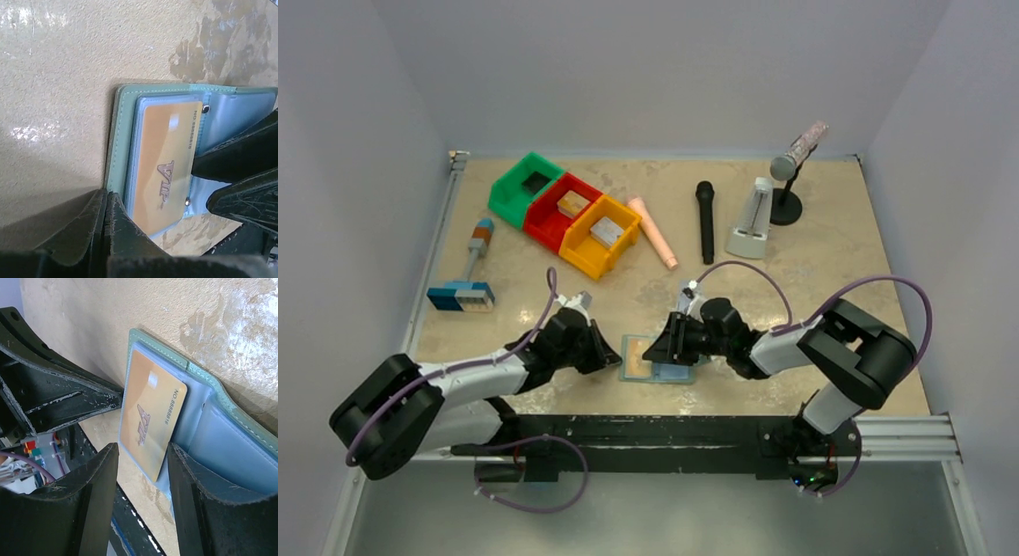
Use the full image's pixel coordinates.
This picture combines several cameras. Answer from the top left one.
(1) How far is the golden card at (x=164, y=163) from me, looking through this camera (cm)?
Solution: 16.4 centimeters
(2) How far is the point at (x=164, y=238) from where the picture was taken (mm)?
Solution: 211 millimeters
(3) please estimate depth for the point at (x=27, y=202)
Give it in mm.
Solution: 118 millimeters
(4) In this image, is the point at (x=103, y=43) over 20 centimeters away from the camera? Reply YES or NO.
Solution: NO
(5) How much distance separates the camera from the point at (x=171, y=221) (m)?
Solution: 0.190 meters
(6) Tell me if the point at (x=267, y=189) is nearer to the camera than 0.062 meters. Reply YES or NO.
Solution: NO
